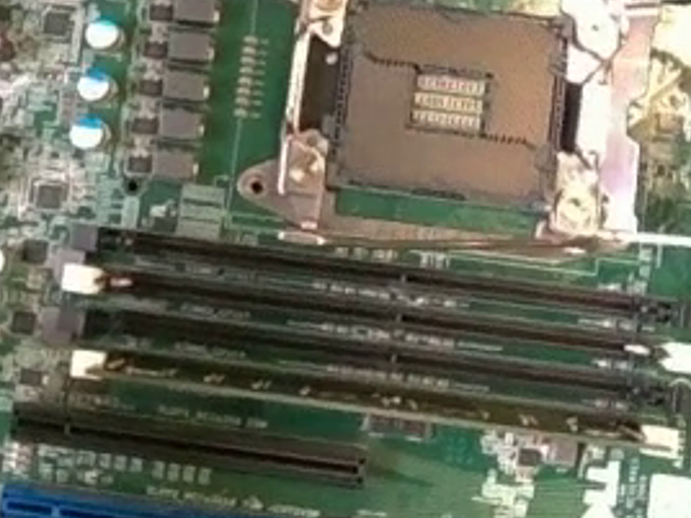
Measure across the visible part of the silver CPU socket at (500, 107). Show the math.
Physical span ≈ 8.4 cm
Endpoints: (289, 85), (615, 120)
Span in the image = √((615 − 289)² + (120 − 85)²) = 328 px
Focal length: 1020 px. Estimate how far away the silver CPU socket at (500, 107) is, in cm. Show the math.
Distance = focal length × physical span ÷ span in the image = 1020 × 8.4 ÷ 328 = 26.1 cm
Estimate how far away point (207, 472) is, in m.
0.260
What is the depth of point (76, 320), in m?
0.246
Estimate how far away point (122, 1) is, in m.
0.272
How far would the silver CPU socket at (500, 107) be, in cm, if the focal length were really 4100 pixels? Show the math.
Distance = focal length × physical span ÷ span in the image = 4100 × 8.4 ÷ 328 = 105.0 cm
